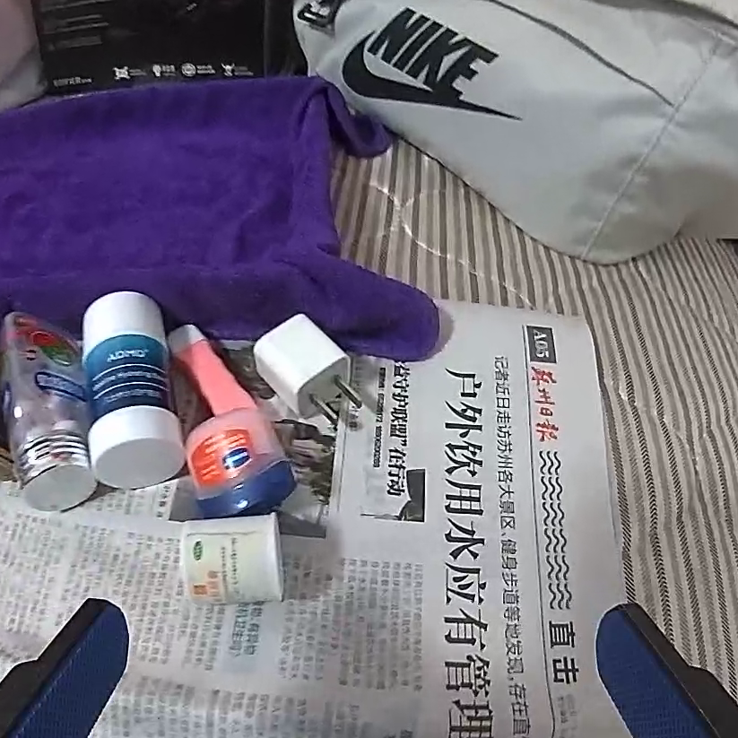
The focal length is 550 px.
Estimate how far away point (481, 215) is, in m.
0.306
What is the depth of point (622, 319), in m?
0.274
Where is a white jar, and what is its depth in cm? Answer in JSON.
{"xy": [134, 438], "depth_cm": 17.6}
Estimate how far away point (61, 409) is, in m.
0.184
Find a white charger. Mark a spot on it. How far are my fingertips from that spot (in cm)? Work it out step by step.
Where the fingertips would meet: at (368, 598), depth ≈ 12.9 cm
White charger: at (299, 360), depth ≈ 20.7 cm
Ahead = object depth - fingertip depth = 20.7 - 12.9 = 7.8 cm
Right of the fingertips ≈ -2.6 cm
Down from the fingertips ≈ -6.9 cm
Straight-line distance = √(ahead² + right² + down²) = √(7.8² + (-2.6)² + (-6.9)²) = 10.7 cm
